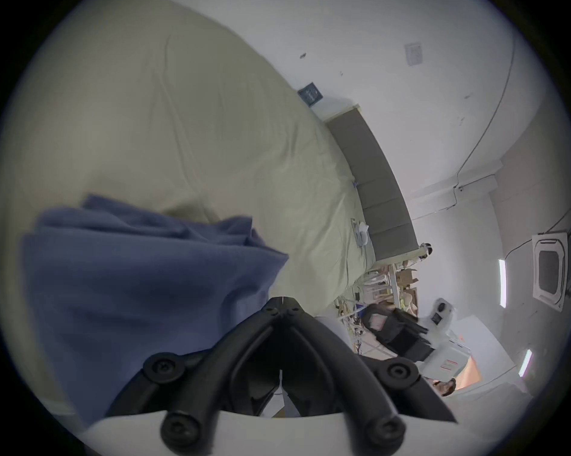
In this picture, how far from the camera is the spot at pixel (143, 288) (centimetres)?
Approx. 10 cm
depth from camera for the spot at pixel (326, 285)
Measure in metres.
Approx. 0.36 m
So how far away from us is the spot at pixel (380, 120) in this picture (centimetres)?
Approx. 129 cm
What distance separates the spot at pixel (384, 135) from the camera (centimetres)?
Approx. 151 cm
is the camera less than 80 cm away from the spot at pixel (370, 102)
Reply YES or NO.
NO
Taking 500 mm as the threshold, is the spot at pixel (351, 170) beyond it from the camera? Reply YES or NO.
YES
